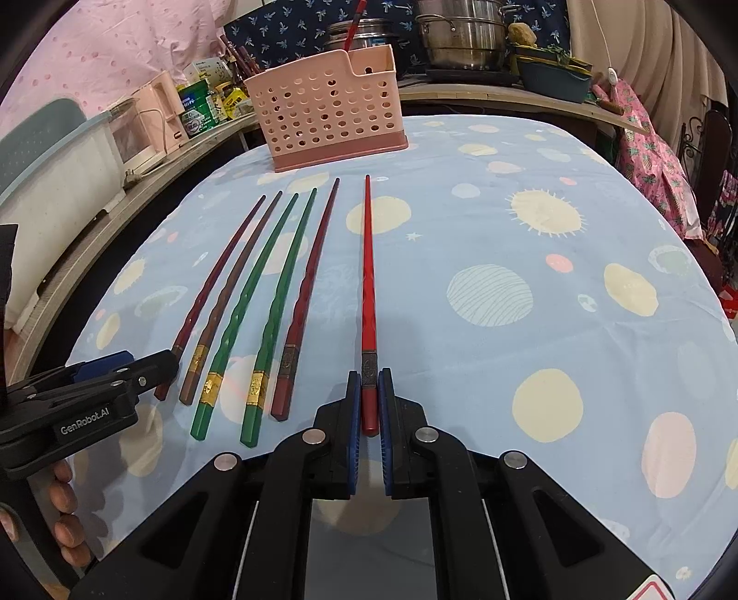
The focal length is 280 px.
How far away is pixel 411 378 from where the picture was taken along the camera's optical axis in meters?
0.128

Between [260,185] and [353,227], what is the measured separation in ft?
0.642

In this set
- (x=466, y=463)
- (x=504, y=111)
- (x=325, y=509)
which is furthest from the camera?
(x=504, y=111)

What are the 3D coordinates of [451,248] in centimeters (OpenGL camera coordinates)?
(5.2, 4.0, -17.8)

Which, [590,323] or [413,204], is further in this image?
[413,204]

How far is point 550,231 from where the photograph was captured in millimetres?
174

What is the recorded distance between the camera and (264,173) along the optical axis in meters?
0.355

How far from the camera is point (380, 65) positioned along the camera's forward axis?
0.272 m

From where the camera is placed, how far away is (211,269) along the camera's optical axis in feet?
0.723

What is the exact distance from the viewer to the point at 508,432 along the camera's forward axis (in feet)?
0.333

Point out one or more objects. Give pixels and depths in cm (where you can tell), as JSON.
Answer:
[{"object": "basin", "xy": [553, 78]}, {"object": "bright red chopstick", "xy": [367, 276], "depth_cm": 17.2}]

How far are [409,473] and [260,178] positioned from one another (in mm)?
395

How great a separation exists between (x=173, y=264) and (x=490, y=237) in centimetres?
29.9

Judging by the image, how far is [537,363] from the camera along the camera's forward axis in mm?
117

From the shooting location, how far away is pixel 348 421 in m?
0.082

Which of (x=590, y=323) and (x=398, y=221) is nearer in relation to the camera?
(x=590, y=323)

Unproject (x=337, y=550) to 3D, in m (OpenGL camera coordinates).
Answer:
(-0.013, -0.095, -0.082)

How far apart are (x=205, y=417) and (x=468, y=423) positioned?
0.433 ft
